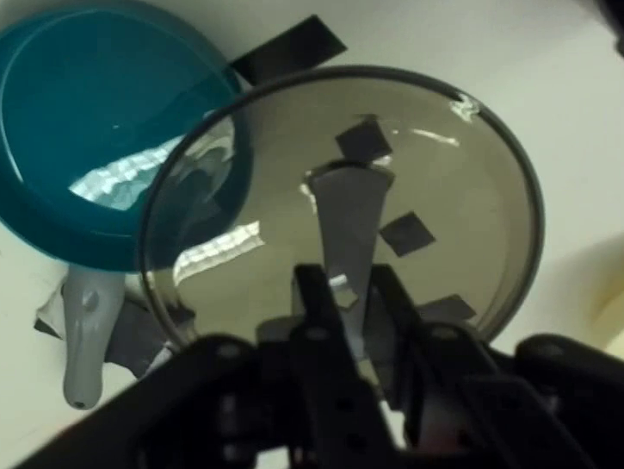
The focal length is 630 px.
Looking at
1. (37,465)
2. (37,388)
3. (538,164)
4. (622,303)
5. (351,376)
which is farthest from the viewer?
(37,388)

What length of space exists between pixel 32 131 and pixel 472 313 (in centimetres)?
18.0

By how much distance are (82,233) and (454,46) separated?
16.9 cm

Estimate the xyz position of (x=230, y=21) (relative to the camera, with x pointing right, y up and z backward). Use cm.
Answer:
(-3.0, 7.8, -22.9)

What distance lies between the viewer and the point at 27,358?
32.9cm

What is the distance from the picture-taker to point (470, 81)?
0.810 ft

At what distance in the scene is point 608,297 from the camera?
31.0 cm

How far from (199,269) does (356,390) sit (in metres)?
0.095

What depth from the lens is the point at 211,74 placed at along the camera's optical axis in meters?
0.234

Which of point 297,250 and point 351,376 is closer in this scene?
point 351,376

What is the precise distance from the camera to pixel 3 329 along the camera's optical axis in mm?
316

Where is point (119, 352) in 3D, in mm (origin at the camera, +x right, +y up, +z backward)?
(-98, -60, -312)

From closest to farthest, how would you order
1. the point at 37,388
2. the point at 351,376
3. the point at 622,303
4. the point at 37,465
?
the point at 37,465, the point at 351,376, the point at 622,303, the point at 37,388

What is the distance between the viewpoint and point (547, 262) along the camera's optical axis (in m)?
0.298

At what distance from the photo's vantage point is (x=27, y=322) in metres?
0.313

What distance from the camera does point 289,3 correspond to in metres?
0.226

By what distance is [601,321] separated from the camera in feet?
0.973

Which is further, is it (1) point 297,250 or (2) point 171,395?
(1) point 297,250

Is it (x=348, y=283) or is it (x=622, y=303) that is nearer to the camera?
(x=348, y=283)

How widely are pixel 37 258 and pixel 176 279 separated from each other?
133 mm

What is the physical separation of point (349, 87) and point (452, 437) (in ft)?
0.296

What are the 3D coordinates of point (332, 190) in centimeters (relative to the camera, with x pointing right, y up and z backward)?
(0.5, 1.2, -17.3)

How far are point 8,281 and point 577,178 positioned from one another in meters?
0.262
